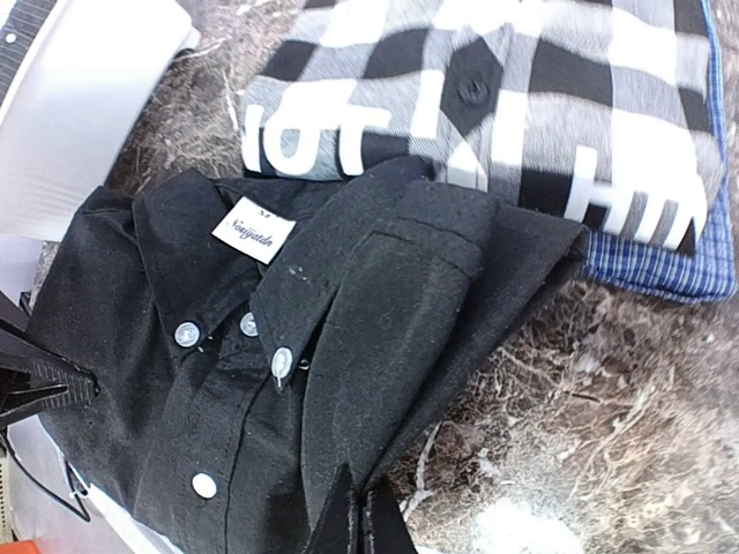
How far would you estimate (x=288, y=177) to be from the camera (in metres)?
0.198

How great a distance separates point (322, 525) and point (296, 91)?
0.645ft

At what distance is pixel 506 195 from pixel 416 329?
8.2 cm

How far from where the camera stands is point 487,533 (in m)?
0.191

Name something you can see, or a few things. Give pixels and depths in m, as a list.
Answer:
- small white neck label [255, 229]: 0.181 m

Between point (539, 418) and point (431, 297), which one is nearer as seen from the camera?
point (431, 297)

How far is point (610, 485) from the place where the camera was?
0.168m

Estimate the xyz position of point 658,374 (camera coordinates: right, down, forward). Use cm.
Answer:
(16.3, 5.2, 16.8)

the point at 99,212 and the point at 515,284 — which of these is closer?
the point at 515,284

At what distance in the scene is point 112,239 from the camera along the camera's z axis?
0.571 ft

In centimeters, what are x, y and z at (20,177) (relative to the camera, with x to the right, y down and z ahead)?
(-32.6, -9.7, 27.5)

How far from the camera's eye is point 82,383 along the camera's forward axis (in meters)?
0.157

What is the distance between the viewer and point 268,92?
0.199 metres

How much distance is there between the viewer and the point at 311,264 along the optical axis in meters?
0.147

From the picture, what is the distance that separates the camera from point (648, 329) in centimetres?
17.4

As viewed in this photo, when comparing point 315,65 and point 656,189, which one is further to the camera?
point 315,65

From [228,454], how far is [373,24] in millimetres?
228

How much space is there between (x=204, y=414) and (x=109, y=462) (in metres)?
0.077
